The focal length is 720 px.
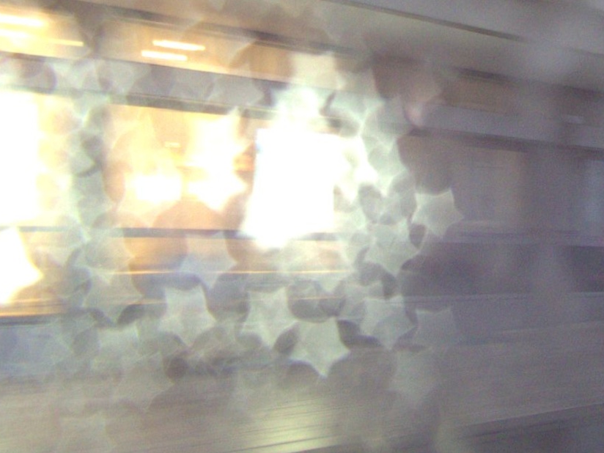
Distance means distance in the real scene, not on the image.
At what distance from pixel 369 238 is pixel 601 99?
200 inches

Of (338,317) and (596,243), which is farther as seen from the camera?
(596,243)

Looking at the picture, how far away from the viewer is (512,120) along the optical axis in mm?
9681

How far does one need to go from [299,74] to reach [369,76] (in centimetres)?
85

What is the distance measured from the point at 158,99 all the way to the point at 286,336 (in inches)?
115

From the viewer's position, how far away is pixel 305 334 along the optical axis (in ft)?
27.8

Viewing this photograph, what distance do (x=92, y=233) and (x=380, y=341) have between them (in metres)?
3.58

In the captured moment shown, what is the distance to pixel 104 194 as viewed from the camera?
7369 mm

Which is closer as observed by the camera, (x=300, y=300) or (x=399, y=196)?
(x=300, y=300)

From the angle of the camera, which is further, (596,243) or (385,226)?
(596,243)

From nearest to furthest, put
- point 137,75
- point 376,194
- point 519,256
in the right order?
point 137,75 → point 376,194 → point 519,256

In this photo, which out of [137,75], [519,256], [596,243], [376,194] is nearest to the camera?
[137,75]

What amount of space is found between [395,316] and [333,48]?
331 cm

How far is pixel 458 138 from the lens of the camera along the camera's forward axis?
958 centimetres

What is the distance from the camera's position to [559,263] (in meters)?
10.6

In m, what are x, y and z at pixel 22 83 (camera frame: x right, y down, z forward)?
(-2.68, -1.33, 6.99)

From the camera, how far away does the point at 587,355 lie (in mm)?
7914

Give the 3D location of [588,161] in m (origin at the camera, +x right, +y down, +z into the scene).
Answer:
(4.53, -0.99, 11.22)

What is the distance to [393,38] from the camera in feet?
27.8

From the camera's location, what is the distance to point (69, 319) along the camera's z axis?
722 cm

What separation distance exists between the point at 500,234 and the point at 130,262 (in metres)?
5.09

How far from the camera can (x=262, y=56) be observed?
8.64 m

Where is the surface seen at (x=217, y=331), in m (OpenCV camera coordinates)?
(-0.82, 0.98, 7.08)
